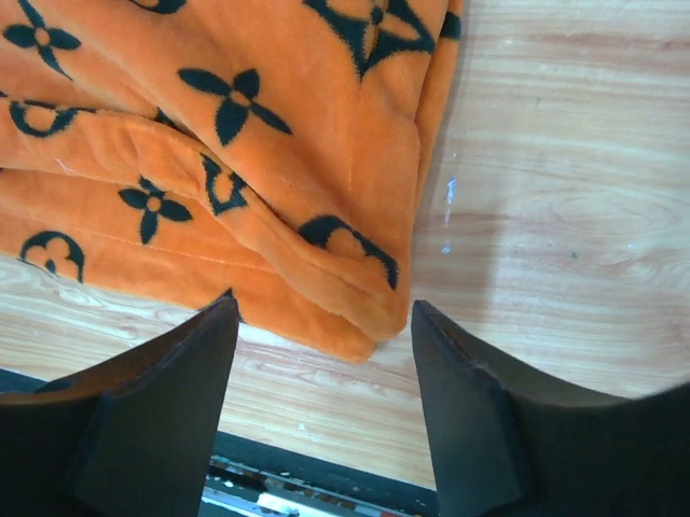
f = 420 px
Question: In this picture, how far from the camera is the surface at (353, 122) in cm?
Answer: 21.1

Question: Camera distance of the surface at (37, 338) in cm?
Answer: 33.0

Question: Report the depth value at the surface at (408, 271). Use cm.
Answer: 21.8

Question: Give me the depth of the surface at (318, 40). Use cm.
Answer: 20.8

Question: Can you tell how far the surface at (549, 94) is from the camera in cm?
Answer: 21.0

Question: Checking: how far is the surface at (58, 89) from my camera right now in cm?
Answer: 26.8

